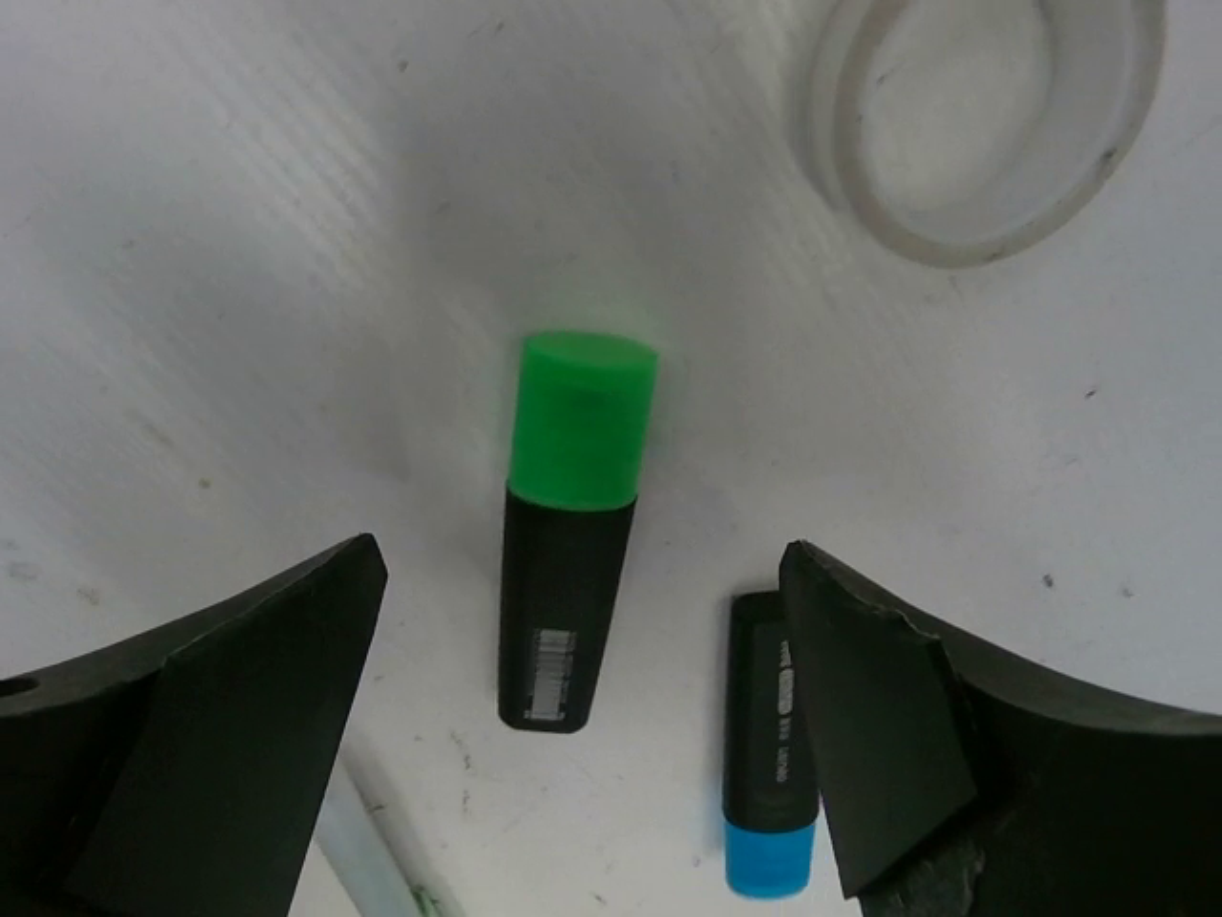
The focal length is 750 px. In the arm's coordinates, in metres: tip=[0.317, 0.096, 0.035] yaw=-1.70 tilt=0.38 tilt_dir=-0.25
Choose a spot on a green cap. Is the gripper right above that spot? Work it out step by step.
Green cap: at (583, 421)
Where the gripper would land: (579, 536)
Error right in the image ≈ 0.002 m
Error up in the image ≈ 0.026 m
Image right, in the arm's axes = (cos(yaw), sin(yaw)) = (cos(-1.70), sin(-1.70)) = (-0.129, -0.992)
Image up, in the arm's axes = (-sin(yaw), cos(yaw)) = (0.992, -0.129)
Move = error right * image right + error up * image up = 0.002 * (-0.129, -0.992) + 0.026 * (0.992, -0.129) = (0.026, -0.005) m
New position = tip + move = (0.317, 0.096) + (0.026, -0.005) = (0.343, 0.091) m
Distance to move = sqrt(0.026^2 + (-0.005)^2) = 0.026 m
Lined up (within 0.02 m)? 0.026 >= 0.02, so no
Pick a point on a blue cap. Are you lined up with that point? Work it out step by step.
Blue cap: at (770, 860)
Where the gripper would land: (579, 536)
Error right in the image ≈ 0.053 m
Error up in the image ≈ -0.115 m
Image right, in the arm's axes = (cos(yaw), sin(yaw)) = (cos(-1.70), sin(-1.70)) = (-0.129, -0.992)
Image up, in the arm's axes = (-sin(yaw), cos(yaw)) = (0.992, -0.129)
Move = error right * image right + error up * image up = 0.053 * (-0.129, -0.992) + (-0.115) * (0.992, -0.129) = (-0.121, -0.038) m
New position = tip + move = (0.317, 0.096) + (-0.121, -0.038) = (0.196, 0.058) m
Distance to move = sqrt((-0.121)^2 + (-0.038)^2) = 0.127 m
Lined up (within 0.02 m)? 0.127 >= 0.02, so no
